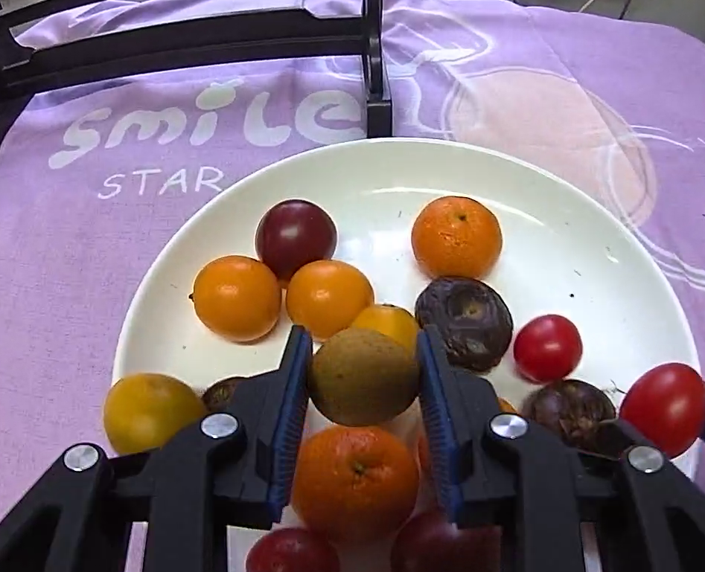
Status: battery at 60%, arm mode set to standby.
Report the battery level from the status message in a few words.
60%
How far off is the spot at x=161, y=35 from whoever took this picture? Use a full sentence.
From where the picture was taken, the spot at x=161, y=35 is about 29.5 cm away.
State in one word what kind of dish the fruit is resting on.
Plate
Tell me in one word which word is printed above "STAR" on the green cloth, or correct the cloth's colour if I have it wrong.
Purple
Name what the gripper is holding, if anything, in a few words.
a small brown oval fruit
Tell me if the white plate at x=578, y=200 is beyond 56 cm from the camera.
no
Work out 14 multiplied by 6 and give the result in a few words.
84
